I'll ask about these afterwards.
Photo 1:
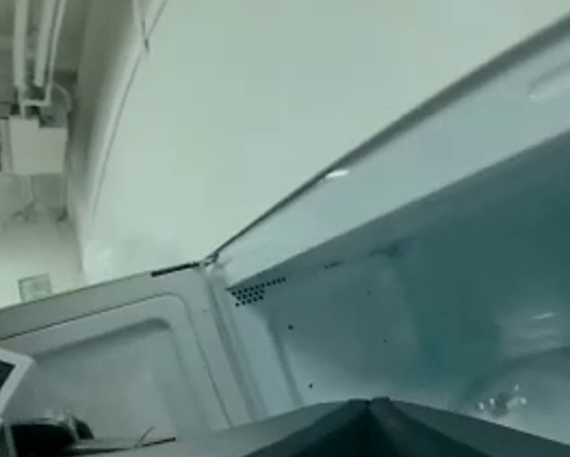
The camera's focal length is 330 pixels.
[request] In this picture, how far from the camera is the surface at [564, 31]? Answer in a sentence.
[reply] The surface at [564, 31] sits about 2.7 inches away.
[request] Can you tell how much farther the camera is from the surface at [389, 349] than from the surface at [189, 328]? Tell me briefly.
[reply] Around 3.3 inches deeper.
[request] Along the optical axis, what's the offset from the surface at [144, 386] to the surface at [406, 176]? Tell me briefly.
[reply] Close to -4.9 inches.
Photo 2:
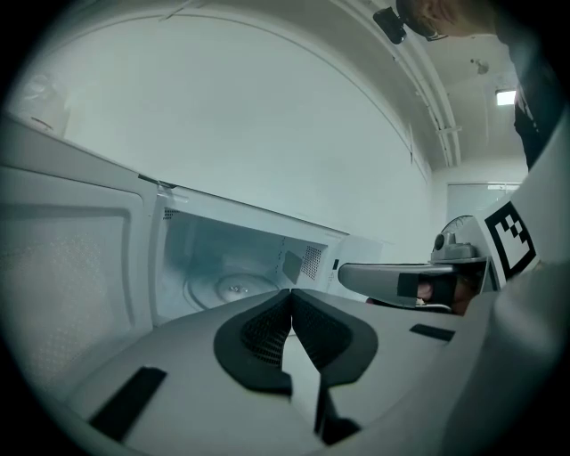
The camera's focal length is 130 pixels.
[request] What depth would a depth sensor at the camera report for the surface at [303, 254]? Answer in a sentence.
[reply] It's 12.6 inches away.
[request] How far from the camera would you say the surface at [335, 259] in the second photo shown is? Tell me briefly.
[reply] Looks like 10.1 inches.
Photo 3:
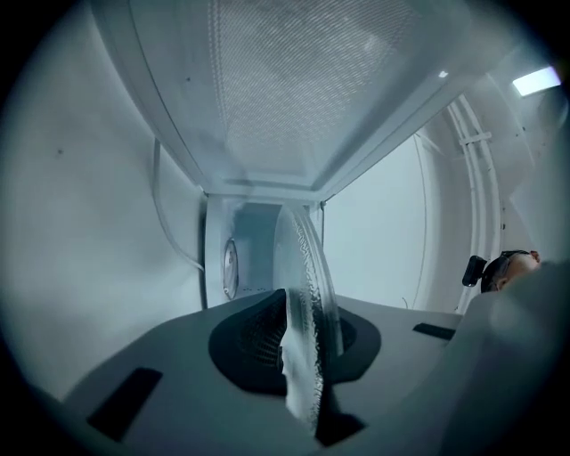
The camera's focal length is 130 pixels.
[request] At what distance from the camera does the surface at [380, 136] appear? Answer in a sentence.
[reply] It's 4.1 inches away.
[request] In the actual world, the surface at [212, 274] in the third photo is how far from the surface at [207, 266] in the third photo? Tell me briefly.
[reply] Just about 0.8 inches.
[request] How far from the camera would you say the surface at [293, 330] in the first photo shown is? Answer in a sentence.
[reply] I'd say 12.4 inches.
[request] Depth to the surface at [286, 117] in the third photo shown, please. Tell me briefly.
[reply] Estimated at 3.8 inches.
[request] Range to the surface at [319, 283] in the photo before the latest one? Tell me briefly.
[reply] Somewhere near 9.9 inches.
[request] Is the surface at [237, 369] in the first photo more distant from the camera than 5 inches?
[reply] Yes
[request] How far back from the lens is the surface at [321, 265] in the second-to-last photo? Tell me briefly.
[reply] Estimated at 10.0 inches.
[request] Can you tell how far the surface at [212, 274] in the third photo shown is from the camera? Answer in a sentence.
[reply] The surface at [212, 274] in the third photo shown sits about 9.6 inches away.
